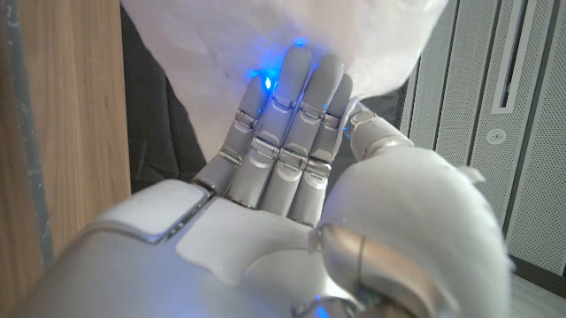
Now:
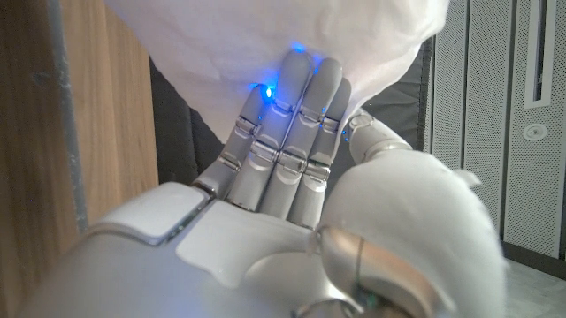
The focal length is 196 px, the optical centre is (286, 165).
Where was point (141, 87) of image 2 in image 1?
[111, 43]
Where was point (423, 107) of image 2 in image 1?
[401, 101]
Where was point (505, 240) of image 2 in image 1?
hidden
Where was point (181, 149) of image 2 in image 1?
[154, 117]
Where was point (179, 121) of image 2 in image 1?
[154, 86]
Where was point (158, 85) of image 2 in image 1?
[131, 44]
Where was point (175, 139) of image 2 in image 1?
[148, 105]
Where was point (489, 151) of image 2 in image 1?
[456, 152]
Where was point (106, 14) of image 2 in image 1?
out of view
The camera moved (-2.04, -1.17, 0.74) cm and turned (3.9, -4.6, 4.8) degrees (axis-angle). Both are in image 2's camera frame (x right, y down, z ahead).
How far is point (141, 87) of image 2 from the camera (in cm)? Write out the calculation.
Match in image 1: (111, 43)
Lens distortion: small, but non-square pixels can throw off triangulation
Depth by eye ≈ 41.9 cm
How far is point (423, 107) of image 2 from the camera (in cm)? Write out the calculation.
Match in image 1: (401, 101)
Lens distortion: small
Without the rotation = (401, 101) rotated by (-3.9, 4.6, -4.8) degrees = (415, 102)
Shift in x = 415 - 423 = -8 px, too small to triangulate
Depth by eye ≈ 69.8 cm
